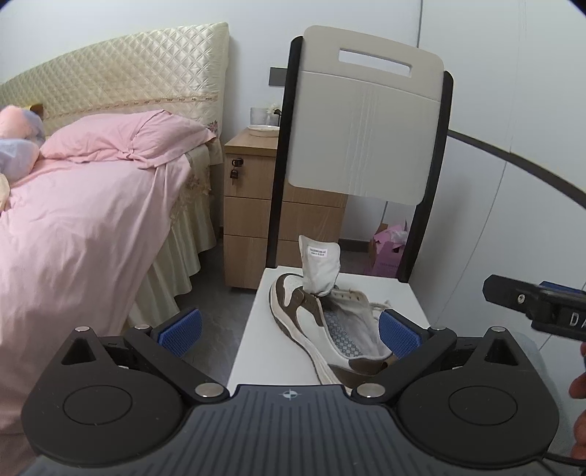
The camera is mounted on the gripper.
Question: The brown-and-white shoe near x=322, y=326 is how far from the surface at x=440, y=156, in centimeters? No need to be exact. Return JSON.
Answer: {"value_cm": 42}

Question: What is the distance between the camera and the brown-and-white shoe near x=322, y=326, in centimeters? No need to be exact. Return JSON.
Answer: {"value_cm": 37}

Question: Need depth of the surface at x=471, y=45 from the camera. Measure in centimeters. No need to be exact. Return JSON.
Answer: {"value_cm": 55}

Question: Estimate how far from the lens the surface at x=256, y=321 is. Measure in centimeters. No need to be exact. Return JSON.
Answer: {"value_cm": 46}

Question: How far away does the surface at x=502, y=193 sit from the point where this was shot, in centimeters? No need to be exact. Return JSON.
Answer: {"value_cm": 53}

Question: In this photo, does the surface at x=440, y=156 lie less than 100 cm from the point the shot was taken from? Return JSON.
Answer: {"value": true}

